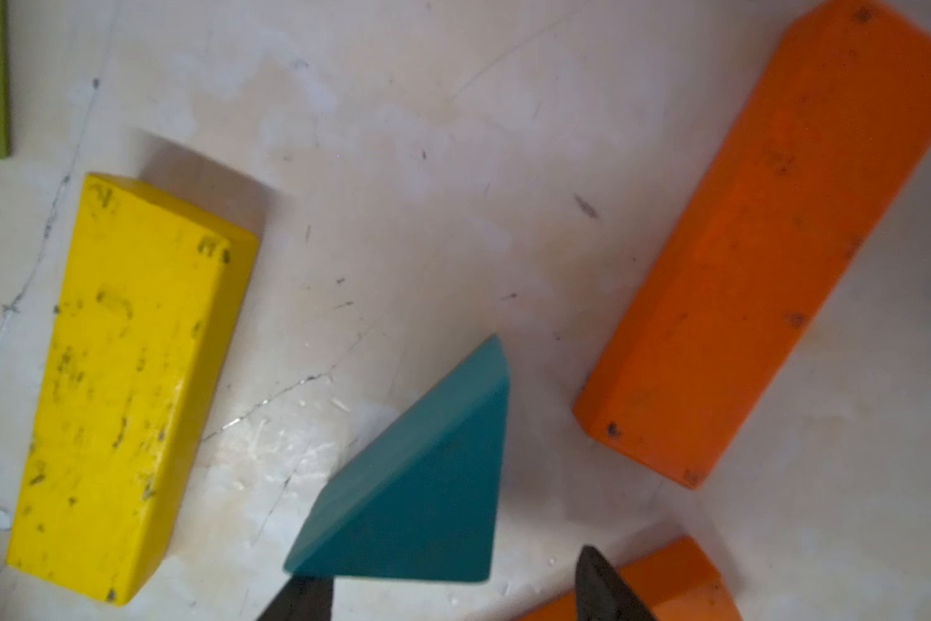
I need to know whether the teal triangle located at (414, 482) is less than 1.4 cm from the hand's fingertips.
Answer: no
